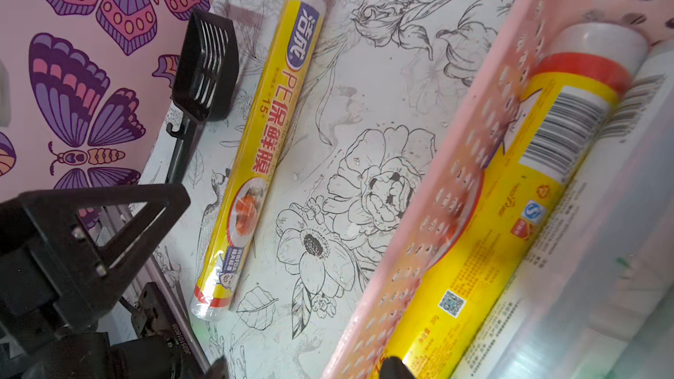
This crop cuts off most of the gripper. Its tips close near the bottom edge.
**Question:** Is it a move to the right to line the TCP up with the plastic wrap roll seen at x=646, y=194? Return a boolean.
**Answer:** true

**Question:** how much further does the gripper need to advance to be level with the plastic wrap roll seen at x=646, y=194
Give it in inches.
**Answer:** 1.8 inches

